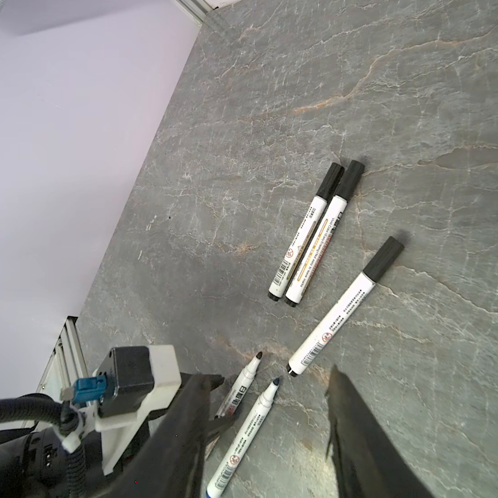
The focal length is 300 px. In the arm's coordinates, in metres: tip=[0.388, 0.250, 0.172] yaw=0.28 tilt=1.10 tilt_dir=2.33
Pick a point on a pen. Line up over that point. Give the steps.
Pen: at (367, 280)
Where the gripper would land: (424, 378)
Gap right in the image ~ -0.024 m
Gap up in the image ~ 0.064 m
Image right, in the arm's axes = (cos(yaw), sin(yaw)) = (cos(0.28), sin(0.28)) = (0.961, 0.276)
Image up, in the arm's axes = (-sin(yaw), cos(yaw)) = (-0.276, 0.961)
Move = gap right * image right + gap up * image up = -0.024 * (0.961, 0.276) + 0.064 * (-0.276, 0.961) = (-0.041, 0.055) m
Target = tip + move = (0.388, 0.250) + (-0.041, 0.055) = (0.347, 0.305) m
Distance to move = sqrt((-0.041)**2 + 0.055**2) = 0.069 m
Lined up already (within 0.02 m)? 0.069 >= 0.02, so no
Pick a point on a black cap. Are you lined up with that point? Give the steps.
Black cap: at (333, 175)
Where the gripper would land: (424, 378)
Gap right in the image ~ -0.042 m
Gap up in the image ~ 0.161 m
Image right, in the arm's axes = (cos(yaw), sin(yaw)) = (cos(0.28), sin(0.28)) = (0.961, 0.276)
Image up, in the arm's axes = (-sin(yaw), cos(yaw)) = (-0.276, 0.961)
Move = gap right * image right + gap up * image up = -0.042 * (0.961, 0.276) + 0.161 * (-0.276, 0.961) = (-0.085, 0.143) m
Target = tip + move = (0.388, 0.250) + (-0.085, 0.143) = (0.303, 0.393) m
Distance to move = sqrt((-0.085)**2 + 0.143**2) = 0.166 m
Lined up (within 0.02 m)? 0.166 >= 0.02, so no
